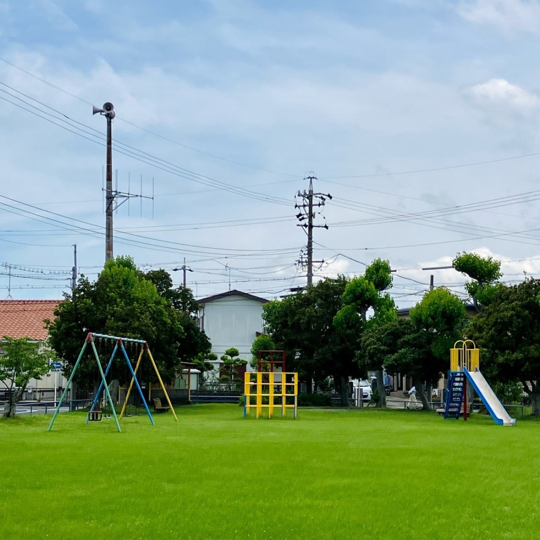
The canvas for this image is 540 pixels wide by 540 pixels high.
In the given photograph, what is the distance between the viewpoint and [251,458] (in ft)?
47.9

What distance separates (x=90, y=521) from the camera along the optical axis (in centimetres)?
911

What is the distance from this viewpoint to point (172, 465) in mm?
13511

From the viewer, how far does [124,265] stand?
40.6m

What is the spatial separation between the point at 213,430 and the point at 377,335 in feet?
53.8

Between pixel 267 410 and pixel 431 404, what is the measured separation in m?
11.2

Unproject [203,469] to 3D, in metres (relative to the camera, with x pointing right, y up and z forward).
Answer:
(-1.08, -3.26, 13.03)

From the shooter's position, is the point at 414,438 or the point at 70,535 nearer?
the point at 70,535

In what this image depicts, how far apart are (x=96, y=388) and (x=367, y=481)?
24819mm

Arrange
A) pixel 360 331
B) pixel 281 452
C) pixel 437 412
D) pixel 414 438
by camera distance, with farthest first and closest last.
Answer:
pixel 360 331 > pixel 437 412 > pixel 414 438 > pixel 281 452

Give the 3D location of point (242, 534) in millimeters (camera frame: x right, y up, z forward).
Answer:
(-293, -2856, 8623)

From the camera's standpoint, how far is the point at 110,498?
10.4 metres

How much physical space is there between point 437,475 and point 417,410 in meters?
26.7

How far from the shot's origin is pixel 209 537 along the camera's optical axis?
8489 mm

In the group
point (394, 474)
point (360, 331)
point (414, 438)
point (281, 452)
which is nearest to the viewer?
point (394, 474)

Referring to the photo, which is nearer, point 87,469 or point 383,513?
point 383,513

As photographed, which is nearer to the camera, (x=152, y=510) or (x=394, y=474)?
(x=152, y=510)

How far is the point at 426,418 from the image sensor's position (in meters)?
31.3

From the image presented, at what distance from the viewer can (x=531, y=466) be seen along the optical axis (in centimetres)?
1411

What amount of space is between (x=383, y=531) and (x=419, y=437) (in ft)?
39.3

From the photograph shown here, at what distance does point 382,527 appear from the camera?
8.91m

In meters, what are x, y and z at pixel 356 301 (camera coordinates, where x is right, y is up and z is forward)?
(4.34, -1.57, 39.83)

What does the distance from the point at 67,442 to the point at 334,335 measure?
967 inches
